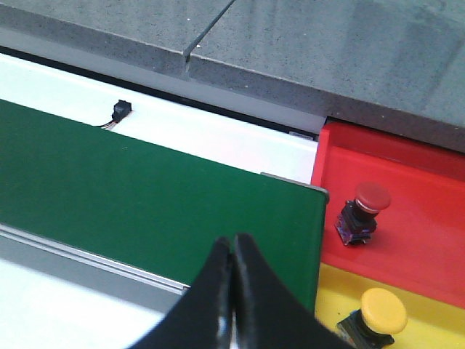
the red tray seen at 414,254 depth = 430 millimeters
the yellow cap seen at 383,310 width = 37 millimeters
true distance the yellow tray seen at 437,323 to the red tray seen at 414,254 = 84 millimeters
